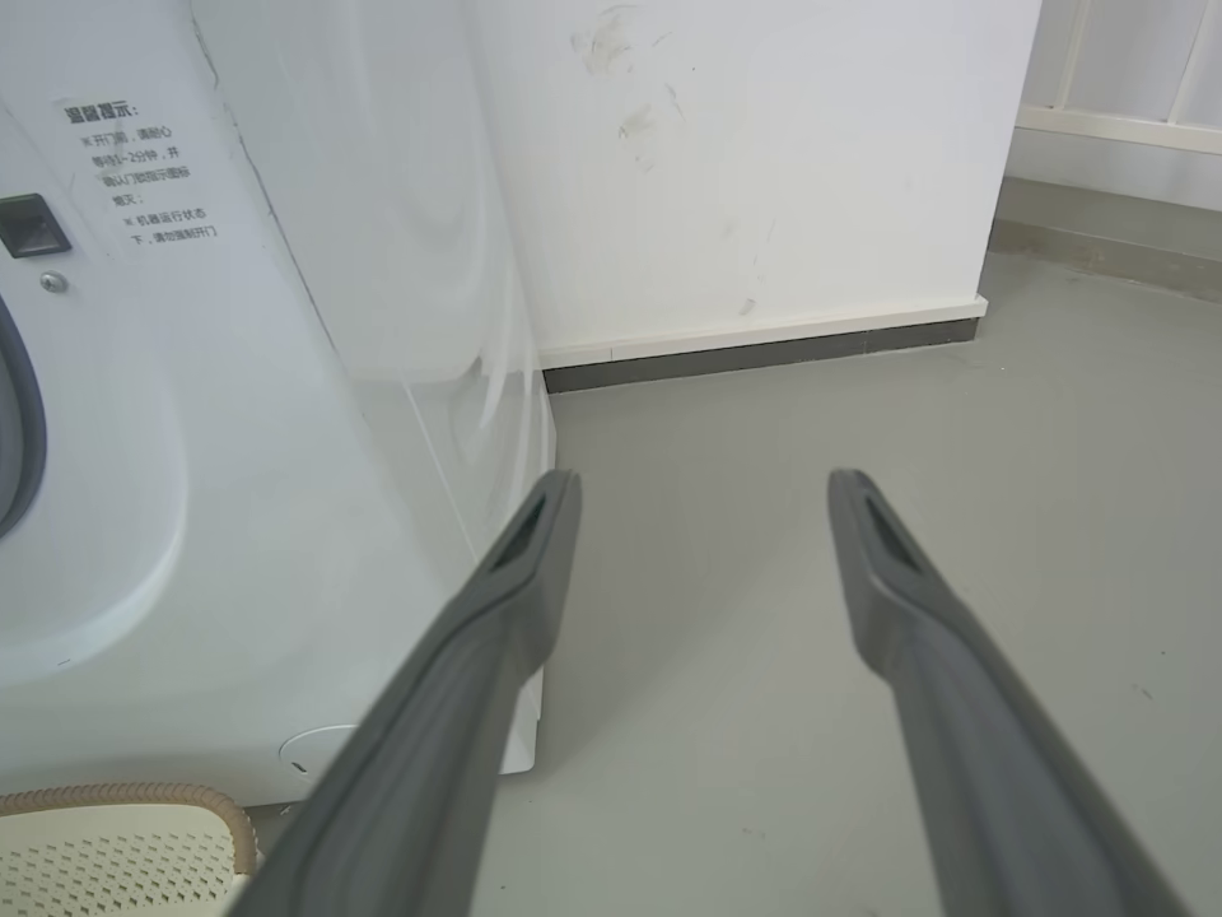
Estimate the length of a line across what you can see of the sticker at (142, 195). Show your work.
Actual span ≈ 4.8 cm
Edge pixels: (121, 99), (154, 248)
Span in the image = √((154 − 121)² + (248 − 99)²) = 153 px
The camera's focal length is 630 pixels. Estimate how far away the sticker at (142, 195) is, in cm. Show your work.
Depth = focal length × actual span / span in the image = 630 × 4.8 / 153 = 19.8 cm
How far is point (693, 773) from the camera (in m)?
0.528
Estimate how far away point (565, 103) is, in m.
0.741
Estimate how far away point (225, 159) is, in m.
0.208
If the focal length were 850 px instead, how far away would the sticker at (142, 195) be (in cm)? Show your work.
Depth = focal length × actual span / span in the image = 850 × 4.8 / 153 = 26.7 cm
